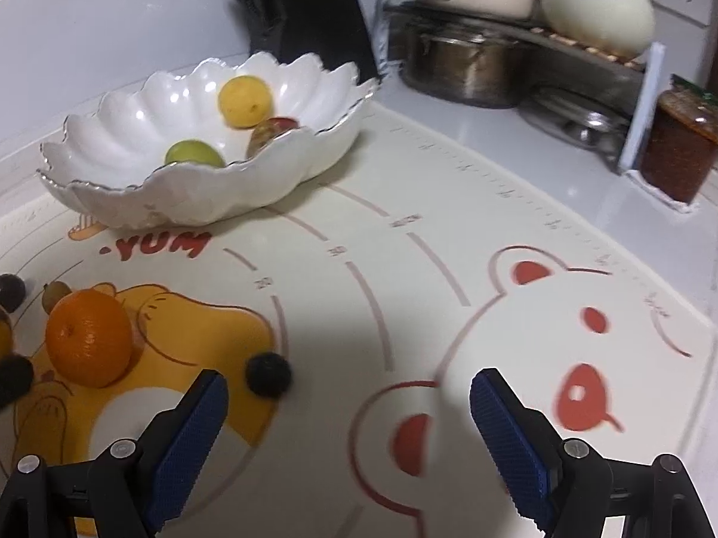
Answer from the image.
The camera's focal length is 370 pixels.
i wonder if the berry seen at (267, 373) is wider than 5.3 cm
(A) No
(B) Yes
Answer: (A)
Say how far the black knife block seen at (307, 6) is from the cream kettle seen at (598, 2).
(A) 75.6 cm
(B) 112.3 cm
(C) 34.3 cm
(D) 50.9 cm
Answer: (C)
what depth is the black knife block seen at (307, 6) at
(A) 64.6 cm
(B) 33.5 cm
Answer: (B)
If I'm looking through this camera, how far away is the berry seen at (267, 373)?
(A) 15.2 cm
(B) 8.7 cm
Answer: (A)
